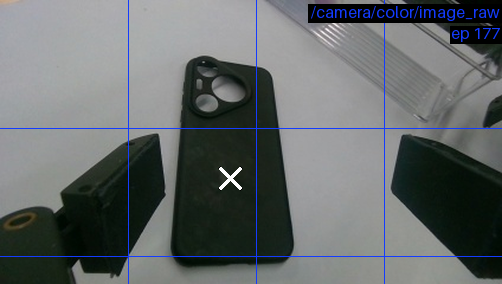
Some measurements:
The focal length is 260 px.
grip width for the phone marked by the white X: 7.6 cm.
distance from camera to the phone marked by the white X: 17.8 cm.
